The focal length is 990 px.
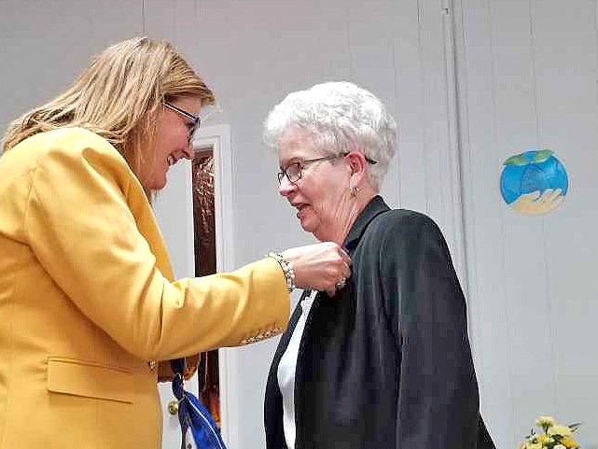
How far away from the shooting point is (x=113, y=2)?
2.60 metres

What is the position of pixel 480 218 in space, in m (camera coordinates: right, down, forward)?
(0.38, -0.01, 2.04)

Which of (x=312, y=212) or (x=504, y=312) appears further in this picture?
(x=504, y=312)

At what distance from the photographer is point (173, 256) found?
1.71 m

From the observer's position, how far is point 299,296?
179 centimetres

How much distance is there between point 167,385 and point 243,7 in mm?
1039

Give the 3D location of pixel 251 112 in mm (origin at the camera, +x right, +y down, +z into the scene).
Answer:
(-95, -224, 1978)

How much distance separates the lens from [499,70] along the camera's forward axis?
214 centimetres

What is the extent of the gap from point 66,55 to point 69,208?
5.58ft

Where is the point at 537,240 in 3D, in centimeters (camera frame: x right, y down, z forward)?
(49, 3, 205)

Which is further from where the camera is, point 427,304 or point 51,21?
point 51,21

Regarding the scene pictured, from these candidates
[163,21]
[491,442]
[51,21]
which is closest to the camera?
[491,442]

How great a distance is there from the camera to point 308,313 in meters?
1.58

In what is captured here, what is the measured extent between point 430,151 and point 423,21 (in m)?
0.28

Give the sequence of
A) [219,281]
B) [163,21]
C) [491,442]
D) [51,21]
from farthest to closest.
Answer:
[51,21], [163,21], [491,442], [219,281]

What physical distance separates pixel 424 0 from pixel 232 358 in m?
0.91

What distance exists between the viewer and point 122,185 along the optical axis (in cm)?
127

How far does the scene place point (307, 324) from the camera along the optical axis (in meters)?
1.55

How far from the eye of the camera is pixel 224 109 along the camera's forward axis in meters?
2.01

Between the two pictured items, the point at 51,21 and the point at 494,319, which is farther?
the point at 51,21

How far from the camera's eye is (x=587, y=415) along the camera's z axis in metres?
1.88

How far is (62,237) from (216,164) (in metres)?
0.65

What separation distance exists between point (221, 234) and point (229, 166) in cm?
14
